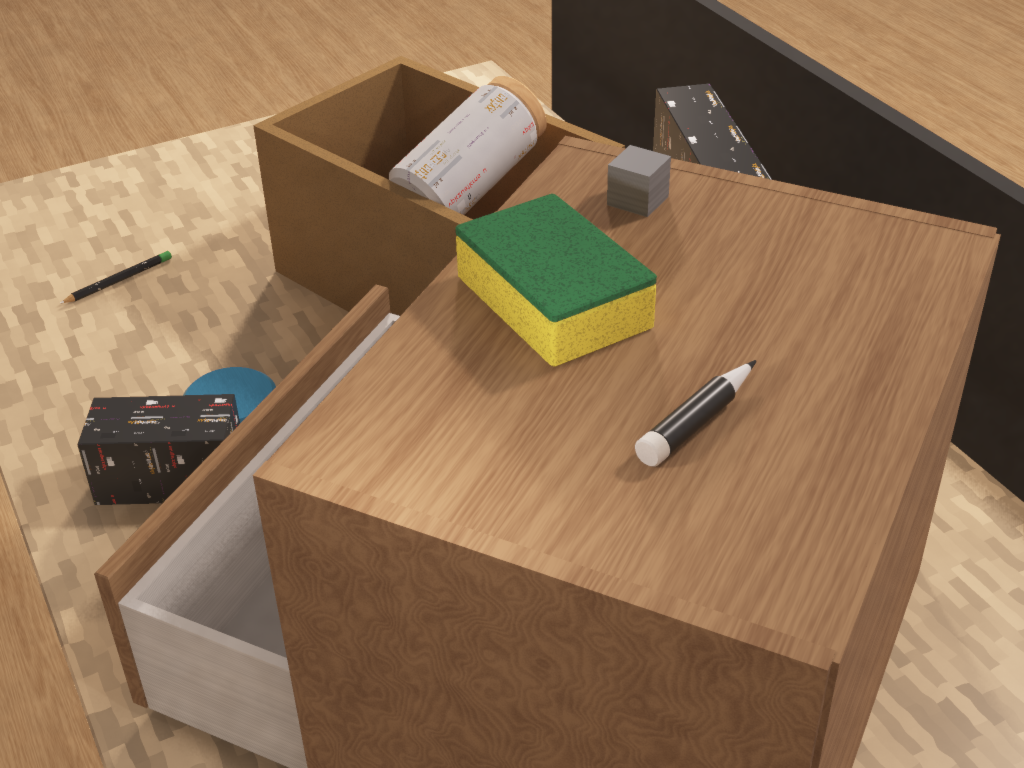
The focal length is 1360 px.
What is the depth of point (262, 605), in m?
1.041
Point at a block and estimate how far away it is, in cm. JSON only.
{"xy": [638, 180], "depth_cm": 89.3}
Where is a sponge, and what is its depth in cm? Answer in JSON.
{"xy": [555, 278], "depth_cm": 78.4}
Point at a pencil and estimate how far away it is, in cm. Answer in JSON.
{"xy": [118, 277], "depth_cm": 141.0}
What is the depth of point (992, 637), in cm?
102.3
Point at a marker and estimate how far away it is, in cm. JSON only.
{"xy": [690, 416], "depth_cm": 72.1}
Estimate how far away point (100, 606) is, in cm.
106.4
